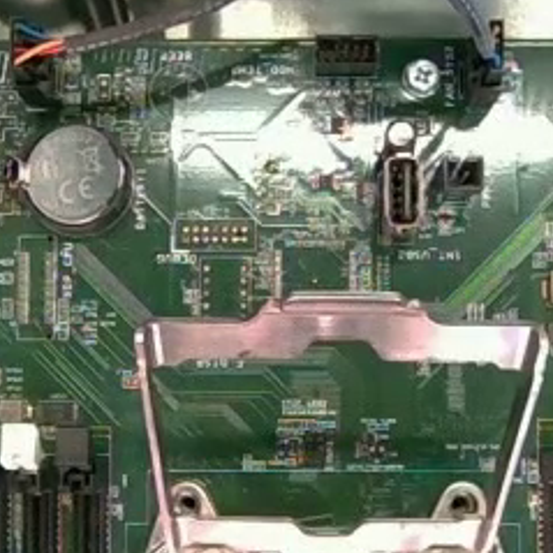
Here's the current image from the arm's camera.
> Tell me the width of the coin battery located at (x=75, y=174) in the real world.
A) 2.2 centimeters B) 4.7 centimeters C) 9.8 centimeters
A
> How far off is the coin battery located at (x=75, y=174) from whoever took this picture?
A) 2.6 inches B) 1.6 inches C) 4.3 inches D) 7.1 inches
D
